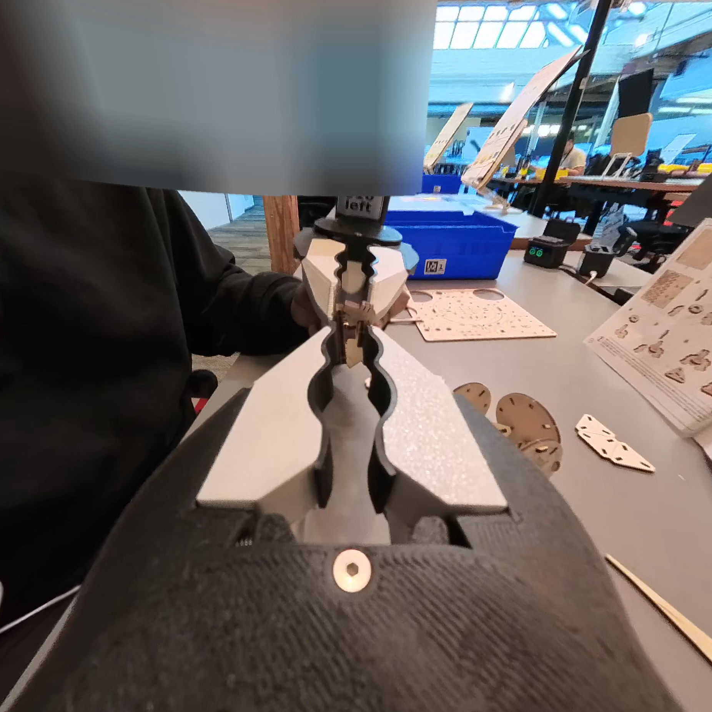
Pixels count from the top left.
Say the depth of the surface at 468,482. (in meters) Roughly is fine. Close to 0.07 meters.
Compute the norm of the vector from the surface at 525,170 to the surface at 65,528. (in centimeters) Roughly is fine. The distance is about 482 centimeters.
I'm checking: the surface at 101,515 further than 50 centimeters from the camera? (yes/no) No.
